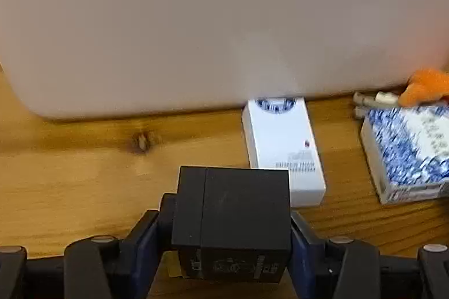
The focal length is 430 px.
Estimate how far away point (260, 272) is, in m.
0.13
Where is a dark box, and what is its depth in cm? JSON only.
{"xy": [230, 229], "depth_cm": 12.9}
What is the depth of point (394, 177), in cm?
19.1
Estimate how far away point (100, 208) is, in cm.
19.9
